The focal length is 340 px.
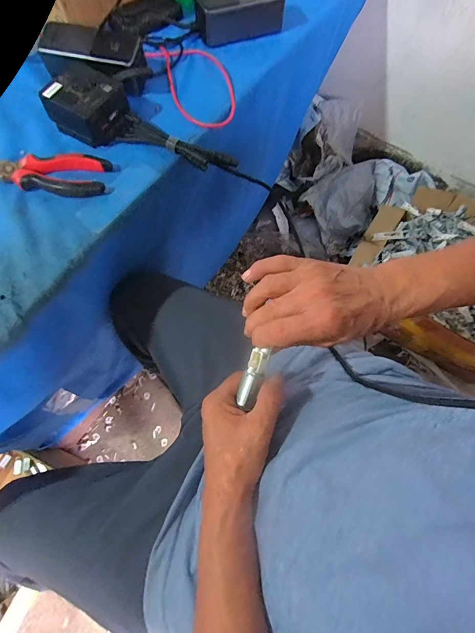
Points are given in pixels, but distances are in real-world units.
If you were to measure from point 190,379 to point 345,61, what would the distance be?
0.841m

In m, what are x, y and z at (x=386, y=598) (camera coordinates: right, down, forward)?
(0.084, 0.160, 0.190)

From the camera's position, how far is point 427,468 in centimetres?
22.6

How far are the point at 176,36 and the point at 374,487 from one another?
0.638 metres

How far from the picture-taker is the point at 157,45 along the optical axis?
50.6 centimetres

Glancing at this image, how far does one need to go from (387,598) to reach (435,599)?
1.13 inches

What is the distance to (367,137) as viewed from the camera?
91.1cm

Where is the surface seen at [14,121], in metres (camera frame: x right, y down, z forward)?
(-0.302, -0.264, 0.454)

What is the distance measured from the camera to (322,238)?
100.1 cm

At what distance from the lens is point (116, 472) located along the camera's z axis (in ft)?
1.478

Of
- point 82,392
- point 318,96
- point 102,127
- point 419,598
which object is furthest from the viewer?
point 318,96

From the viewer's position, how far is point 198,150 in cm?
42.4

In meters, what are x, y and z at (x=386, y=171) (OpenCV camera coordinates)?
(0.405, -0.396, 0.911)

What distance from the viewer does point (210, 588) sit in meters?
0.250

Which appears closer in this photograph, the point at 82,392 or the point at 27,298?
the point at 27,298

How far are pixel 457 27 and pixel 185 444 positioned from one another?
90.2 cm

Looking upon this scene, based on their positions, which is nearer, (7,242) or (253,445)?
(253,445)

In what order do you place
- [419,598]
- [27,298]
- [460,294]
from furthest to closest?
[27,298], [460,294], [419,598]

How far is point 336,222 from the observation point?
0.985 m

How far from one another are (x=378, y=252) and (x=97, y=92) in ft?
2.336

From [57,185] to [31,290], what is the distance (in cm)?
13.5

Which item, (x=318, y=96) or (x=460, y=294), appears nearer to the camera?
(x=460, y=294)

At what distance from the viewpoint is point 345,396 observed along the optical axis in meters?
0.322
